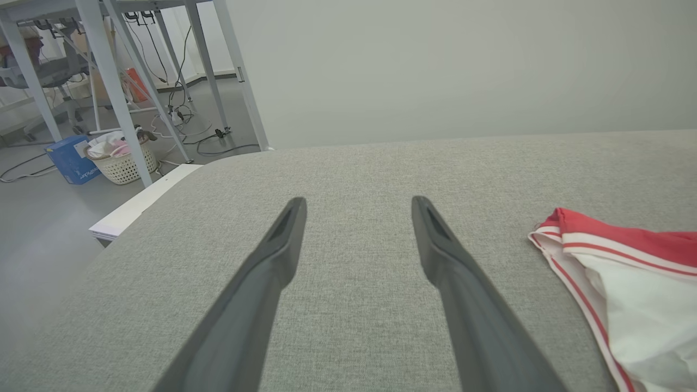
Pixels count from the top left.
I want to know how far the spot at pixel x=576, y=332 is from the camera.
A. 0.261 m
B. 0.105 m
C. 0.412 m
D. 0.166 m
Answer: D
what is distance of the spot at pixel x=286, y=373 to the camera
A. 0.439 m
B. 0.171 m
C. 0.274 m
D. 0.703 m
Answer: B
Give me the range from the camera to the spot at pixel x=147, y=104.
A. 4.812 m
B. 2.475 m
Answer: B
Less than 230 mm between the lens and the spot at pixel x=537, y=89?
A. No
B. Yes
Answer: A
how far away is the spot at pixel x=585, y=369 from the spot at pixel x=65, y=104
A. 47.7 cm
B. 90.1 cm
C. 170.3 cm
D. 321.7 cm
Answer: D
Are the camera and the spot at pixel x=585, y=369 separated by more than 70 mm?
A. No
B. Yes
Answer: B
